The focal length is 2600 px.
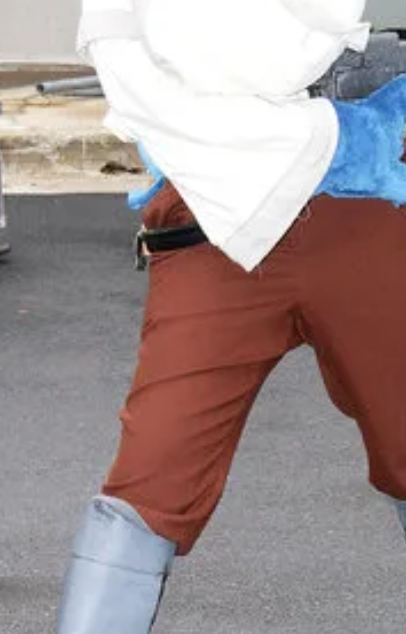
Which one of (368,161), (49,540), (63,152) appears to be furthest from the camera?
(63,152)

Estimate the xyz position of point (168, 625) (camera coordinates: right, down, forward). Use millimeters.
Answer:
(-66, 596, 5031)

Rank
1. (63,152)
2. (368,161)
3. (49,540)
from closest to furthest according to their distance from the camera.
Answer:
(368,161)
(49,540)
(63,152)

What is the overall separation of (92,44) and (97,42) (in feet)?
0.05

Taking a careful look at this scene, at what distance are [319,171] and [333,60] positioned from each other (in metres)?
0.17

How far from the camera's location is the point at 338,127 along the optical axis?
13.0 feet

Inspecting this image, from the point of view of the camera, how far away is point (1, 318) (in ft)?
26.8

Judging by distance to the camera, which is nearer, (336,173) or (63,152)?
(336,173)

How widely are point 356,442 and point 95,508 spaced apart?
257 centimetres

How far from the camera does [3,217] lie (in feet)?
30.1

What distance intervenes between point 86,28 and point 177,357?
0.52 meters

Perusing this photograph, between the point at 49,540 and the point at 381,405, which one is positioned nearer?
the point at 381,405

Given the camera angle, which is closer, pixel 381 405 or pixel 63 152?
pixel 381 405

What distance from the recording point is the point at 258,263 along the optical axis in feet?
12.9

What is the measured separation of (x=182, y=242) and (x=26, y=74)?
9454 mm

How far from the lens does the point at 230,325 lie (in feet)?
13.0

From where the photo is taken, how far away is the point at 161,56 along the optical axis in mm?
3844

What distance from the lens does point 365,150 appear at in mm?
3968

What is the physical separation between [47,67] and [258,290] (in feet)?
31.3

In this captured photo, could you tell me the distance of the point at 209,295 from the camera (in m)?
3.98

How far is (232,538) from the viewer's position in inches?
221

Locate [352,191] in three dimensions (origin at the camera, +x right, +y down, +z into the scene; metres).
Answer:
(0.23, -0.19, 4.00)

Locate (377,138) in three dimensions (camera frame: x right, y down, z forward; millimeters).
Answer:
(268, -273, 3979)
